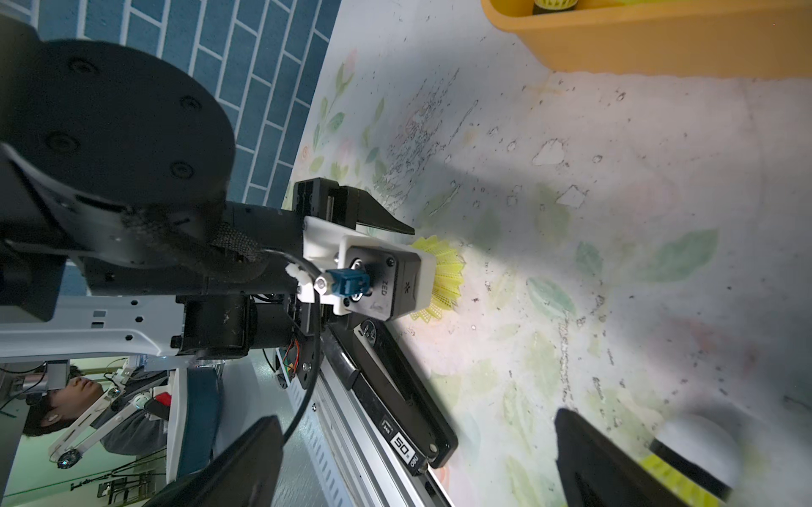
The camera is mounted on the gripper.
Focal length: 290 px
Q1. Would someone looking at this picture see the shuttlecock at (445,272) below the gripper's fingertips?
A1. no

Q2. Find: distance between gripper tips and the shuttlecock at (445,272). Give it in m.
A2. 0.169 meters

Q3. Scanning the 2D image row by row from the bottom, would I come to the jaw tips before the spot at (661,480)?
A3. no

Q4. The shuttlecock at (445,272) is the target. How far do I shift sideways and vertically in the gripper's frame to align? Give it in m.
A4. right 0.031 meters; down 0.034 meters

